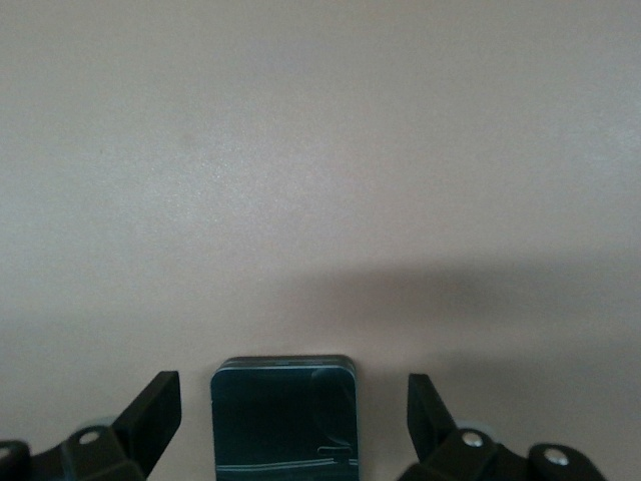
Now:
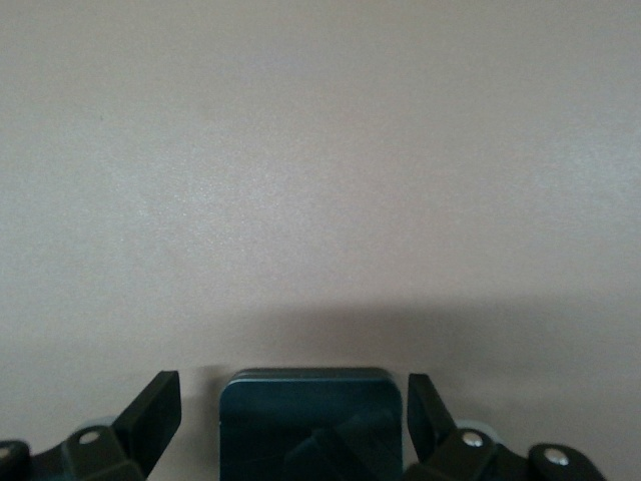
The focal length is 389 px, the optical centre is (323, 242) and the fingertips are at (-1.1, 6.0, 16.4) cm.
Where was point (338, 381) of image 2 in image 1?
[318, 368]
